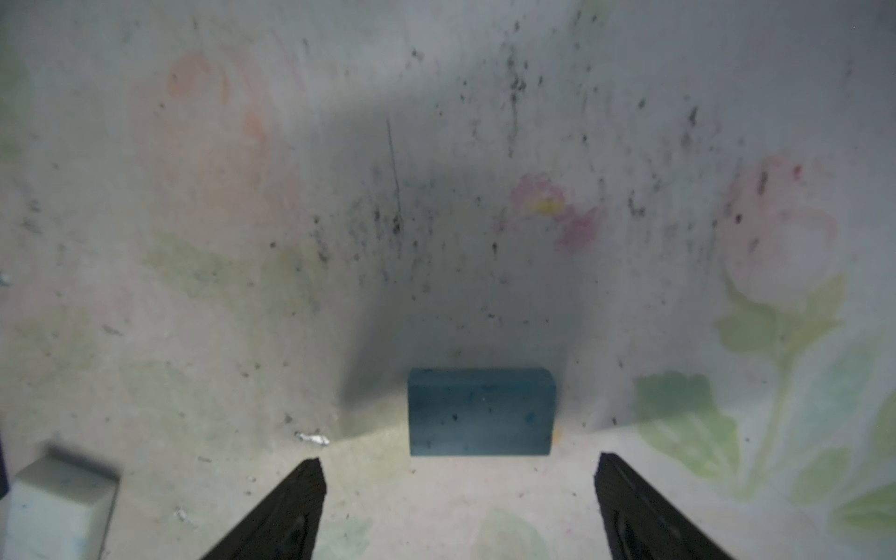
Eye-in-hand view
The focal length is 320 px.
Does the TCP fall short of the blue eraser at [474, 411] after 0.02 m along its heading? No.
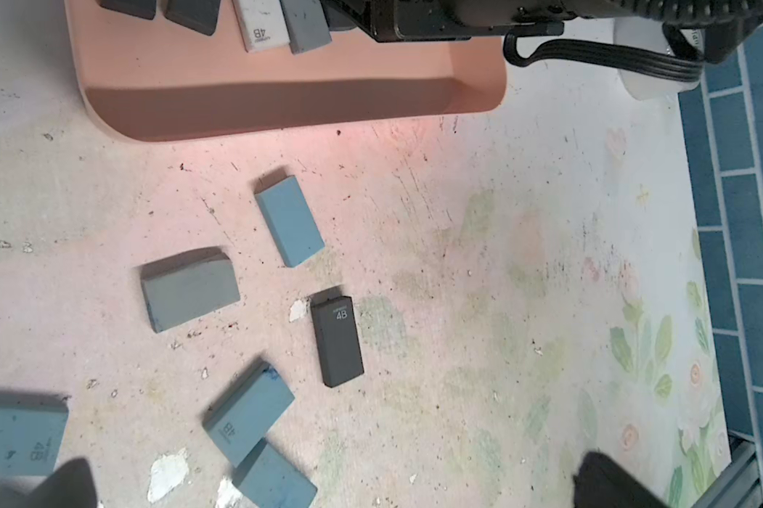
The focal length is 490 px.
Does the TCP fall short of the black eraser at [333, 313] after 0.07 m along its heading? Yes.
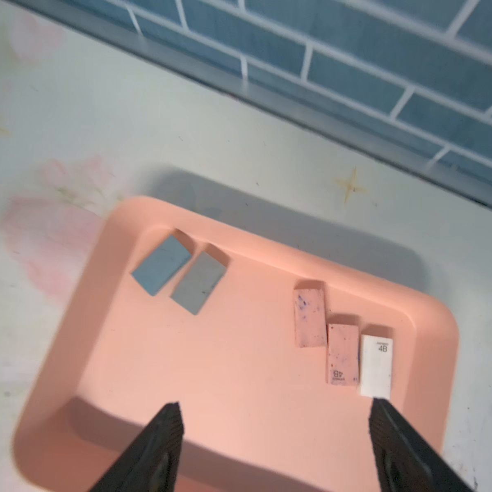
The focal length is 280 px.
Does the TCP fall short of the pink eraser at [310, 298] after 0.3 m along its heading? No.
